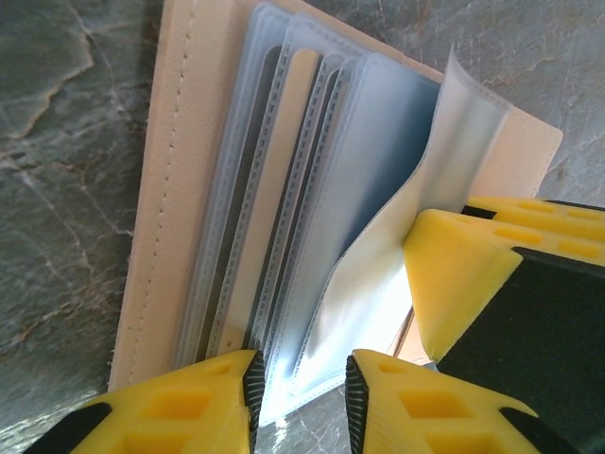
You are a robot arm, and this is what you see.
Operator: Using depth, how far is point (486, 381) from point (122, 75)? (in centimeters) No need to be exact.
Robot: Around 10 cm, point to point.
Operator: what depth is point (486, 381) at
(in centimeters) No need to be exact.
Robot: About 9 cm from the camera.
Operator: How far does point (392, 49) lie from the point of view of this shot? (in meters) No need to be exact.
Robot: The depth is 0.09 m.
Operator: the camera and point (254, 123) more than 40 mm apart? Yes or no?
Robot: yes
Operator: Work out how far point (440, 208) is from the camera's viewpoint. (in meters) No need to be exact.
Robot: The depth is 0.12 m.
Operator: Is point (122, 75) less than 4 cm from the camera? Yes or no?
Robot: no
